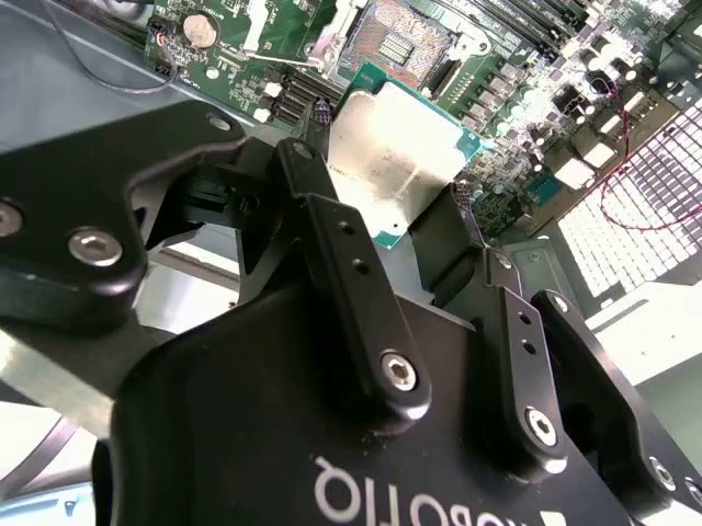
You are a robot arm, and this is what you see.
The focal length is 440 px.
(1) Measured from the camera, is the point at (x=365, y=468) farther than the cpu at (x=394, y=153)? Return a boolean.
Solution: False
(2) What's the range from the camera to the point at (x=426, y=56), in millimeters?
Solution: 276 mm from the camera.
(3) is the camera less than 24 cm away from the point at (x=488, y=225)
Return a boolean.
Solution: False
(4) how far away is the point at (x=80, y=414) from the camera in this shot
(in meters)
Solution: I'd estimate 0.063 m.
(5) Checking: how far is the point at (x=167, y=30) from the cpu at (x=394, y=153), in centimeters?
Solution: approx 20.9 cm
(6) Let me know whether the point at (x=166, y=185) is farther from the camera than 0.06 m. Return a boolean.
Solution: True
